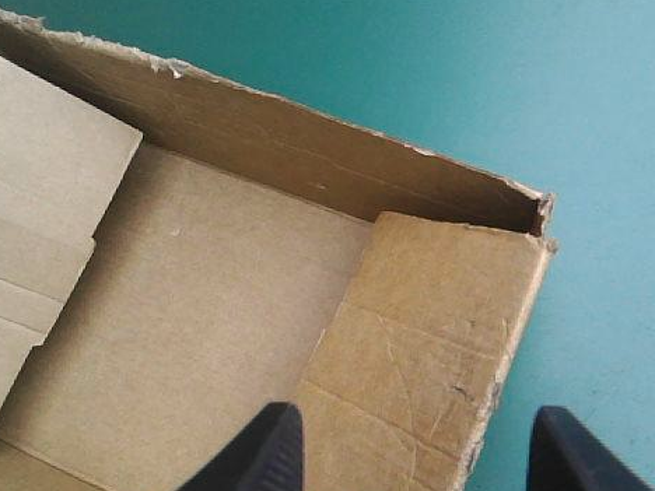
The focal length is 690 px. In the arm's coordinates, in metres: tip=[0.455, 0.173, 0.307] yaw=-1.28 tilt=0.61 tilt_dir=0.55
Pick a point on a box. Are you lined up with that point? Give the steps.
Box: pixel (240, 290)
Where the gripper would land, going straight down: (483, 440)
Offset right in the picture ≈ -0.119 m
Offset up in the picture ≈ 0.070 m
Picture right, in the arm's axes = (cos(yaw), sin(yaw)) = (cos(-1.28), sin(-1.28)) = (0.287, -0.958)
Picture up, in the arm's axes = (-sin(yaw), cos(yaw)) = (0.958, 0.287)
Move = offset right × picture right + offset up × picture up = -0.119 × (0.287, -0.958) + 0.070 × (0.958, 0.287) = (0.033, 0.134) m
New position = tip + move = (0.455, 0.173) + (0.033, 0.134) = (0.488, 0.307) m
Distance to move = √(0.033² + 0.134²) = 0.138 m
Lined up (within 0.02 m)? 0.138 ≥ 0.02, so no
